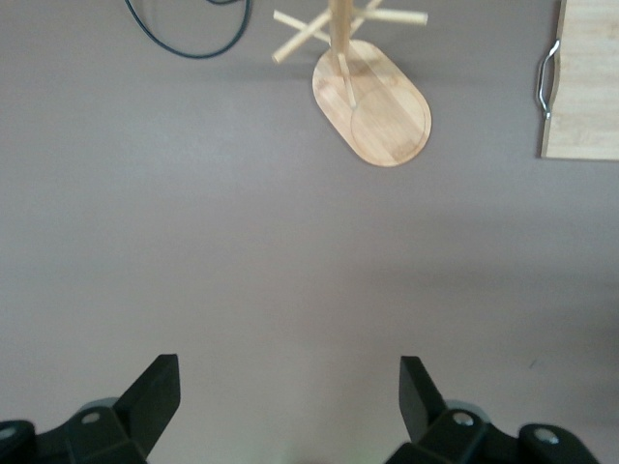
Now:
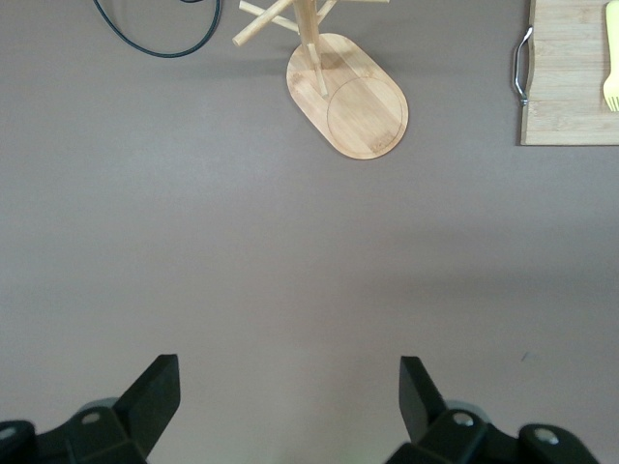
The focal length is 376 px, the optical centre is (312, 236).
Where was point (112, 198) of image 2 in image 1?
[137, 195]
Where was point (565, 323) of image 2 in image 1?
[575, 333]
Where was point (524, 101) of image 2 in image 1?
[547, 115]
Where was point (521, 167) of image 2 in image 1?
[540, 180]
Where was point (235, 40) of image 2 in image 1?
[274, 56]
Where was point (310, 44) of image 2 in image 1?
[341, 55]
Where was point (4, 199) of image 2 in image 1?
[32, 192]
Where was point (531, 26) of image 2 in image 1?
[558, 40]
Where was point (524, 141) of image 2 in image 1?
[545, 154]
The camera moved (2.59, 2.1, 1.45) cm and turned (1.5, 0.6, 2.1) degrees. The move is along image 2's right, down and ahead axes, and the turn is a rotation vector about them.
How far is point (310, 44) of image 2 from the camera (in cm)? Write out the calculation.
Match in image 1: (341, 55)
Lens distortion: small
Corrected for the turn = (341, 55) rotated by (-1.5, -0.6, -2.1) degrees = (330, 66)
Shift in y = 66 − 44 = 22 px
Pixels from centre = 66 − 236 = -170 px
Depth = (focal length × move down − pixels from centre × move ahead) ÷ shift = (376 × 2.1 − (-170) × 1.45) ÷ 22 = (789.6 − (-246.5)) ÷ 22 = 1036.1 ÷ 22 = 47.1 cm
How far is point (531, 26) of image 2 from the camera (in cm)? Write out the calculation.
Match in image 1: (558, 40)
Lens distortion: small
Corrected for the turn = (558, 40) rotated by (-1.5, -0.6, -2.1) degrees = (542, 45)
Shift in y = 45 − 26 = 19 px
Pixels from centre = 45 − 236 = -191 px
Depth = (focal length × move down − pixels from centre × move ahead) ÷ shift = (376 × 2.1 − (-191) × 1.45) ÷ 19 = (789.6 − (-276.95)) ÷ 19 = 1066.55 ÷ 19 = 56.1 cm
